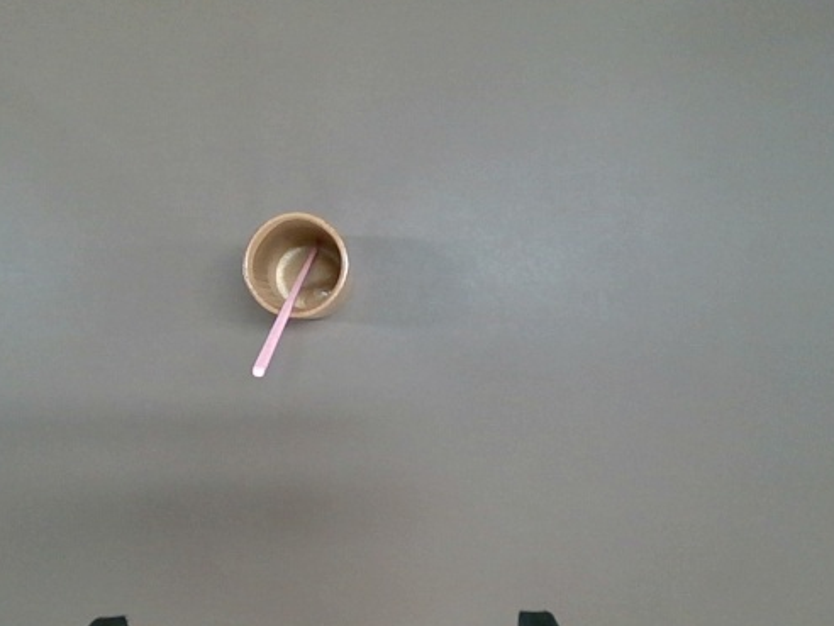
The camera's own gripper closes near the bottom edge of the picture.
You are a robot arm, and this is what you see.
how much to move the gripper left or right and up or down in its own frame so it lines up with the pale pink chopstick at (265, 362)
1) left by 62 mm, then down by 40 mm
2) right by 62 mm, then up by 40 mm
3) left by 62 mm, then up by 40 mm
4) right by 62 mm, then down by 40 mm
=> 3
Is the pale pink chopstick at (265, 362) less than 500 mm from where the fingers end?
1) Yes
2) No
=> 1
